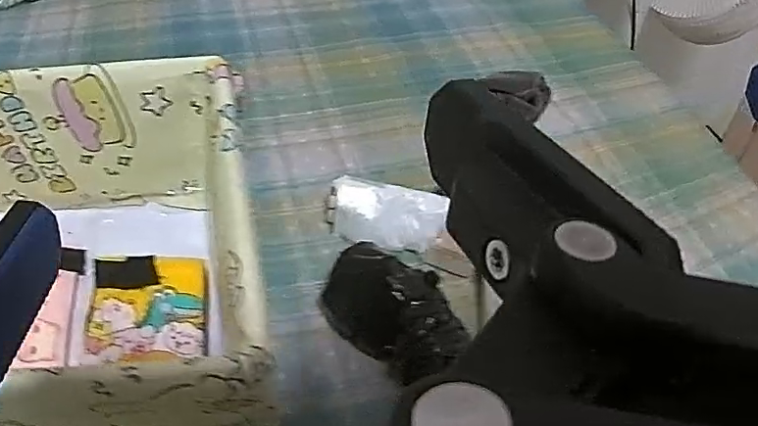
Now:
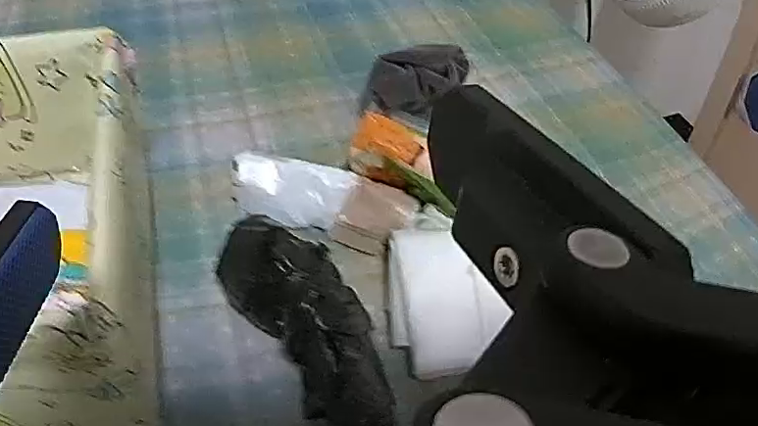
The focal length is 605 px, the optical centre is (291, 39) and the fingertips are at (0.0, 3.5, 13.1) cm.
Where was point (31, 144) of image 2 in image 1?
[128, 169]
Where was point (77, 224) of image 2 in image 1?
[185, 253]
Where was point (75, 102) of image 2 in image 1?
[177, 128]
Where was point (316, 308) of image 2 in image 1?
[433, 335]
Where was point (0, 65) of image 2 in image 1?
[102, 91]
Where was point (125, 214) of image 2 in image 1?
[258, 252]
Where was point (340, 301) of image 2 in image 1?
[451, 326]
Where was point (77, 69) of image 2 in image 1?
[183, 96]
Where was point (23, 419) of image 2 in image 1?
out of view
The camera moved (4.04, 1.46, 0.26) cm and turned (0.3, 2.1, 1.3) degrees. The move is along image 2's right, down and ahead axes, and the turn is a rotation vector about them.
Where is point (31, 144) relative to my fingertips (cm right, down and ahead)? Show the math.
Match in image 1: (128, 169)
Lens distortion: too large to triangulate
Depth by eye ≈ 27.8 cm
Right of the camera ≈ -12.9 cm
Down from the camera ≈ 5.2 cm
From the fingertips = (right, down, depth) - fingertips = (-12.9, 5.2, 27.8) - (0.0, 3.5, 13.1) = (-12.9, 1.7, 14.7) cm
If I closed now, would that point be between the fingertips? no
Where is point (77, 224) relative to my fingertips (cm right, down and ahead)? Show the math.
Match in image 1: (185, 253)
Lens distortion: too large to triangulate
Depth by eye ≈ 27.7 cm
Right of the camera ≈ -10.6 cm
Down from the camera ≈ 9.2 cm
From the fingertips = (right, down, depth) - fingertips = (-10.6, 9.2, 27.7) - (0.0, 3.5, 13.1) = (-10.6, 5.7, 14.6) cm
If I closed now, would that point be between the fingertips? no
